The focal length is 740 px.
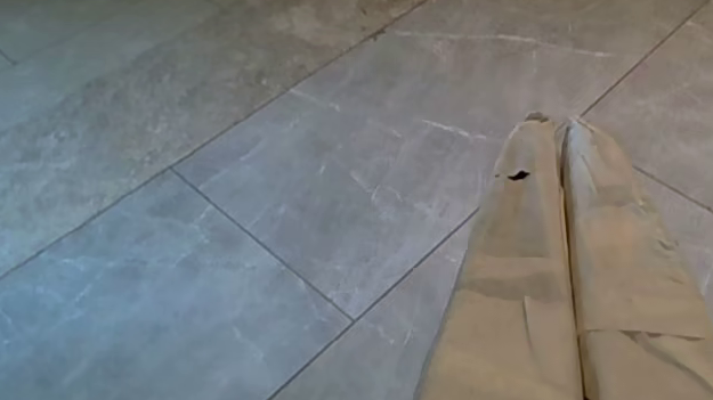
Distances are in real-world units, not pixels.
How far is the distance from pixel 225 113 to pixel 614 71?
1.966 feet

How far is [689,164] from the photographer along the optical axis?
38.29 inches

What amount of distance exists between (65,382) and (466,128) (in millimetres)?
594

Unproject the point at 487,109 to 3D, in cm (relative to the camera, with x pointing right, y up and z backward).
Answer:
(19.6, 13.5, -109.2)

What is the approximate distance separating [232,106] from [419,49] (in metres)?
0.307

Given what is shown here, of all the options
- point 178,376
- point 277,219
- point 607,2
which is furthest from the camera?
point 607,2

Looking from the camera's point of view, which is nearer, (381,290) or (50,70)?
(381,290)

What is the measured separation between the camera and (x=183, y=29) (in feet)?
4.303

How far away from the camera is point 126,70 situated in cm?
125.0

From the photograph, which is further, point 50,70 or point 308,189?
point 50,70

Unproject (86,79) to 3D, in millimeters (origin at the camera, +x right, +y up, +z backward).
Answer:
(-417, 191, -1243)

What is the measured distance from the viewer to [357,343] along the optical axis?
866 mm

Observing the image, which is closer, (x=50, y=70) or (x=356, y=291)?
(x=356, y=291)

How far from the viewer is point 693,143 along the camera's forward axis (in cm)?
99.6

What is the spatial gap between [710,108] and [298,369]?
696mm

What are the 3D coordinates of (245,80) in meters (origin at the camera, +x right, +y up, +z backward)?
(-0.168, 0.188, -1.198)

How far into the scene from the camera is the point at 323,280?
36.58 inches

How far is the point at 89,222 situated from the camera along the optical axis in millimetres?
1040

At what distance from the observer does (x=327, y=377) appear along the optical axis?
84.3 centimetres

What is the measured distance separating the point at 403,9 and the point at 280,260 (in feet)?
1.789

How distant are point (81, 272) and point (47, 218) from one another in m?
0.116

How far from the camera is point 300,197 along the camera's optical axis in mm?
1021

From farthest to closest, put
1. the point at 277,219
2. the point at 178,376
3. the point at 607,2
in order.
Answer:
the point at 607,2 → the point at 277,219 → the point at 178,376
